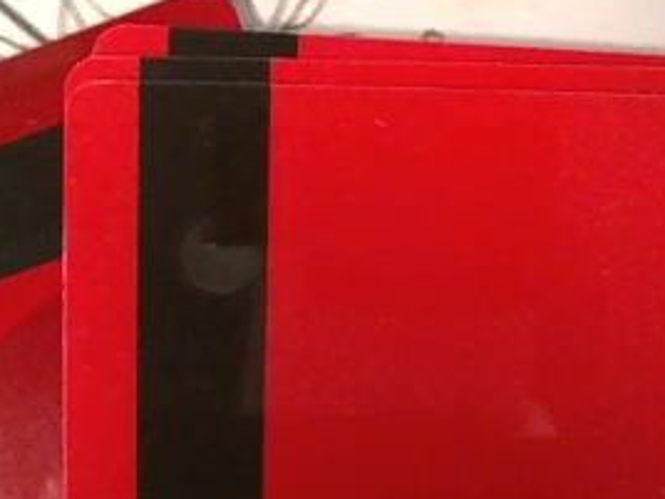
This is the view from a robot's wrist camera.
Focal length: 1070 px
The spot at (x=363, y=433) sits 4 in from the camera.
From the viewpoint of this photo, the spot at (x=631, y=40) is 4 in away.
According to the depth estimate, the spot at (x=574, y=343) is 4 in from the camera.
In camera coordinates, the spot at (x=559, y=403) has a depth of 4 in.
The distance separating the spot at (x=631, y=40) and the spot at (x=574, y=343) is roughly 1 in.
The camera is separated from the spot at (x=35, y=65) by 4 in.
